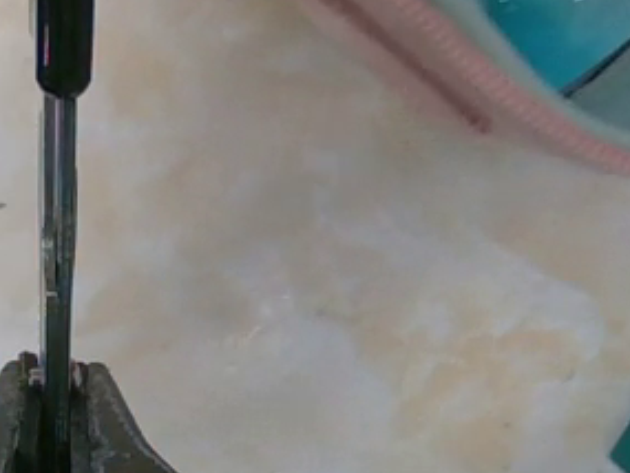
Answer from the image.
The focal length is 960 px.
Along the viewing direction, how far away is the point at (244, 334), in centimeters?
22.5 centimeters
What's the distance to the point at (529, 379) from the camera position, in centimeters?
23.7 centimeters
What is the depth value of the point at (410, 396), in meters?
0.234 meters
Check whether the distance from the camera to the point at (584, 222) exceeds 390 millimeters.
no
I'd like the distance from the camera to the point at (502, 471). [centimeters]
24.1 centimeters
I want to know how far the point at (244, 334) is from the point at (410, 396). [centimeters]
4.1 centimeters
